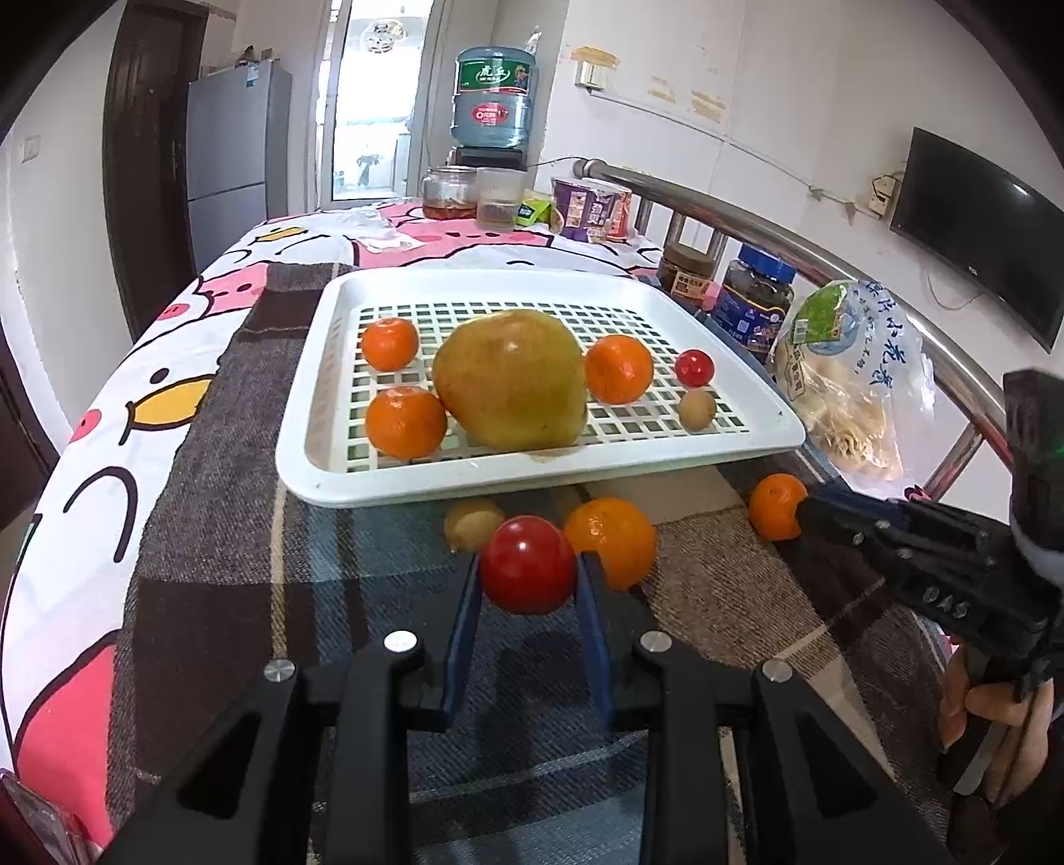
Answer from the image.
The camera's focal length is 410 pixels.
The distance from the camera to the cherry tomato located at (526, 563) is 11 centimetres.
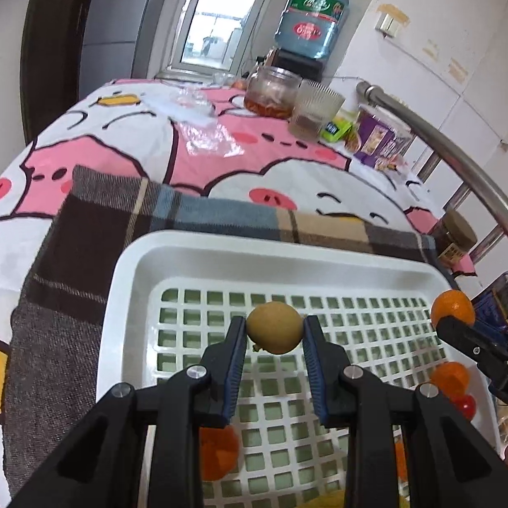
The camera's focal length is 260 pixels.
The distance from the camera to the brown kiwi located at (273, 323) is 11 centimetres.
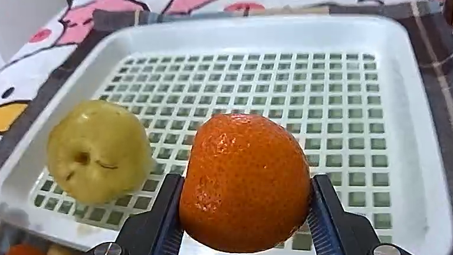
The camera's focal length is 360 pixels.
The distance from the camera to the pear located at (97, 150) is 20 centimetres.
